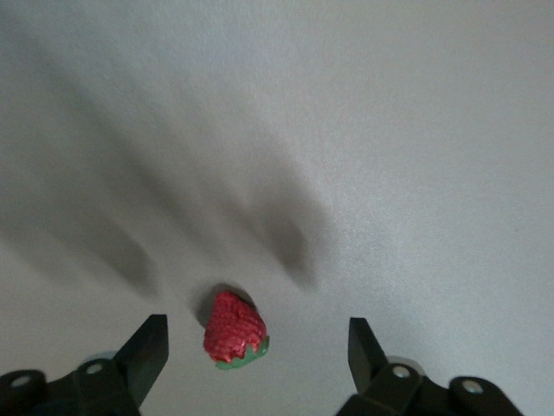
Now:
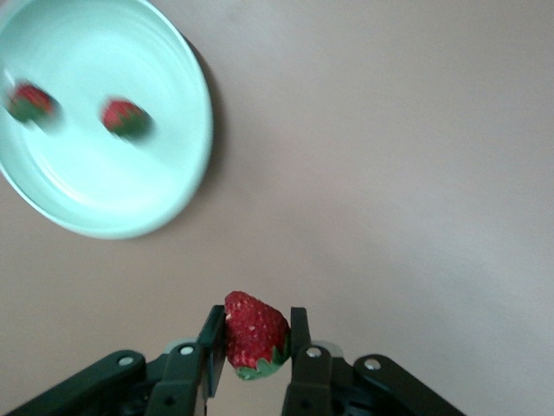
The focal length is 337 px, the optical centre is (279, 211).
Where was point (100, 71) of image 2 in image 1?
out of view
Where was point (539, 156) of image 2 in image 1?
out of view
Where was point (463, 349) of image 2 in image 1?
[412, 146]
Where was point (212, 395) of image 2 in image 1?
on the gripper
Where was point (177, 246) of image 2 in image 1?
out of view
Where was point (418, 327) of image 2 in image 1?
[339, 82]
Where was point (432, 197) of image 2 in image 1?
out of view
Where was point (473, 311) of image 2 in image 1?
[444, 62]
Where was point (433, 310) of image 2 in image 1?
[372, 46]
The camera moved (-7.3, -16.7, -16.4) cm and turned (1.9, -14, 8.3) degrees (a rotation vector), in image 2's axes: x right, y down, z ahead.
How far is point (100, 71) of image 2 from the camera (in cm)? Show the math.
Match in image 1: out of view, so can't triangulate
Depth ≈ 28.1 cm
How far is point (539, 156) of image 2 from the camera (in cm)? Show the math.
Match in image 1: out of view, so can't triangulate
Depth ≈ 26.3 cm
